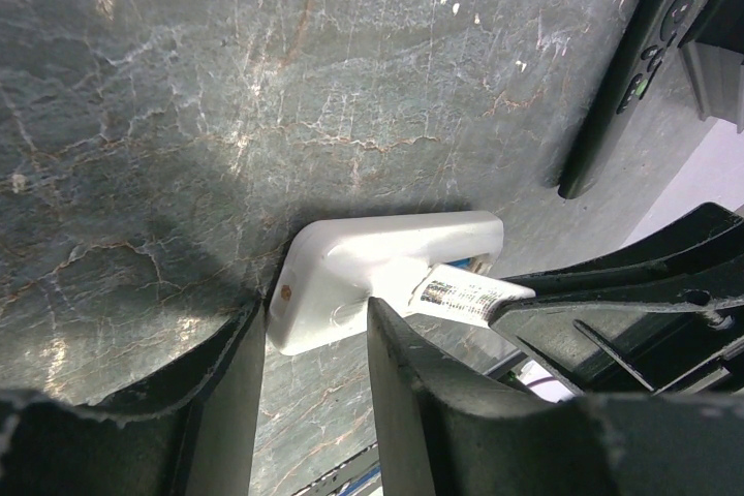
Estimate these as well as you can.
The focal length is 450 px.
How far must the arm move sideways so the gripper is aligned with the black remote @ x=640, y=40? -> Right 15.9 centimeters.
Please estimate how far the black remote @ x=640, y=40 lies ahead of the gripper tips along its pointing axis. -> About 13.5 centimeters.
